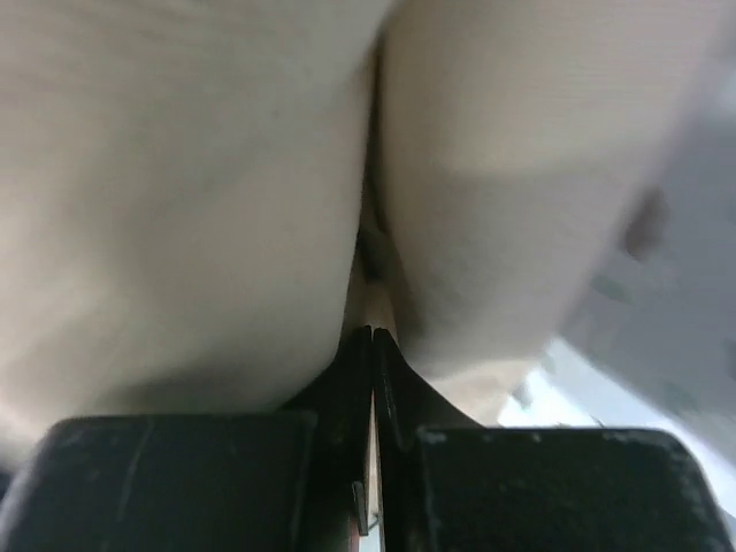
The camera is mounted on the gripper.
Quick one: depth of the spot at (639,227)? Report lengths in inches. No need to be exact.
About 3 inches.
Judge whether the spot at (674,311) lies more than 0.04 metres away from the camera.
Yes.
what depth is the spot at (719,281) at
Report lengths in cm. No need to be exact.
About 7 centimetres.
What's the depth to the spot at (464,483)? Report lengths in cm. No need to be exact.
About 3 centimetres.
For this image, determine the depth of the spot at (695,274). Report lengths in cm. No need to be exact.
About 8 centimetres.
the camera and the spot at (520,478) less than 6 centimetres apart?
Yes.
